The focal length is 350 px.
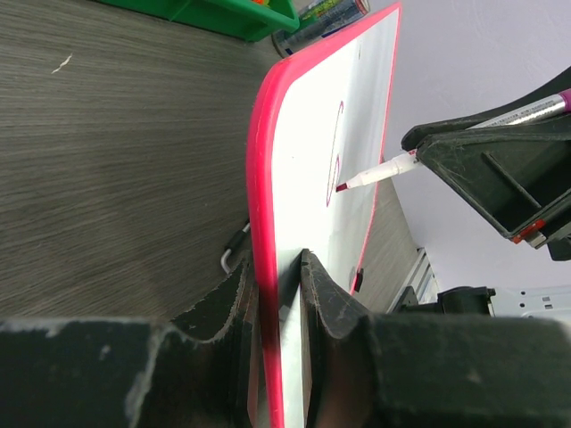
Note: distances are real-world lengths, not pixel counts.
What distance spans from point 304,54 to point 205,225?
0.717 ft

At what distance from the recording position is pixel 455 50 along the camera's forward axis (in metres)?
0.717

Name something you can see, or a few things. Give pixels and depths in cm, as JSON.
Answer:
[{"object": "board", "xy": [321, 89], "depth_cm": 13.3}]

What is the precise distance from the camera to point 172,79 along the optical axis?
322 millimetres

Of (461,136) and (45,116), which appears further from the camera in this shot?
(45,116)

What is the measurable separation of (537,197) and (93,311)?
0.270m

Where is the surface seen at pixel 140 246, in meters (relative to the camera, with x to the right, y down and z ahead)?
(-0.104, 0.022, 0.249)

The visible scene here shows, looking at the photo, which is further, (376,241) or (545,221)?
(376,241)

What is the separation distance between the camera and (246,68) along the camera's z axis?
0.432m

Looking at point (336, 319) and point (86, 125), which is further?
point (86, 125)

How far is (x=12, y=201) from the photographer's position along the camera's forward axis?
19.3cm

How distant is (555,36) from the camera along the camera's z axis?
2.097 ft

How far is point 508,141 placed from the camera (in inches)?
7.06

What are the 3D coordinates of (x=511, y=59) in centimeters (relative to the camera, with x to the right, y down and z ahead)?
(44.0, -30.6, 67.7)

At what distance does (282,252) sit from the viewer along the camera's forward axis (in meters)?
0.114

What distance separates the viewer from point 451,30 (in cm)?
71.3

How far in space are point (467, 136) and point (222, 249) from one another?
0.704 ft

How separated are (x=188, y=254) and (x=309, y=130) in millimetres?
190
